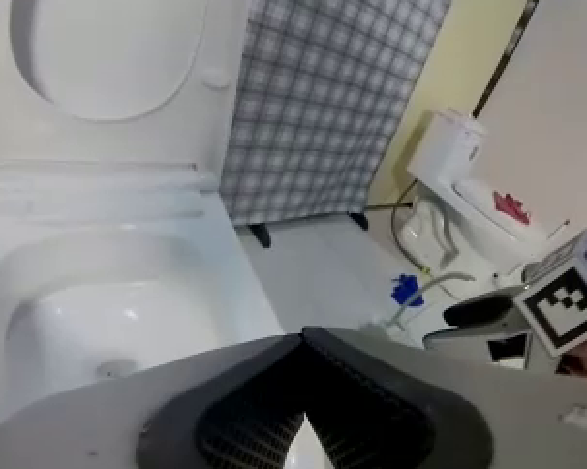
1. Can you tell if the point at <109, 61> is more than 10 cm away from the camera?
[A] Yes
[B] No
[A]
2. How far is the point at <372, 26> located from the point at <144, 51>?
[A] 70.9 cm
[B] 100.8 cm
[A]
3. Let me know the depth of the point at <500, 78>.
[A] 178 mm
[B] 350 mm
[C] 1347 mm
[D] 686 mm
[C]
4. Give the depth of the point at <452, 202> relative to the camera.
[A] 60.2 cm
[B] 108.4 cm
[B]
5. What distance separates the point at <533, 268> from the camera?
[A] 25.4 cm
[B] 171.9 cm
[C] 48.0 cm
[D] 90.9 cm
[A]
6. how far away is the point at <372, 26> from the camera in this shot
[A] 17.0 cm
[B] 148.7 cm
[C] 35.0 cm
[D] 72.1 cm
[D]
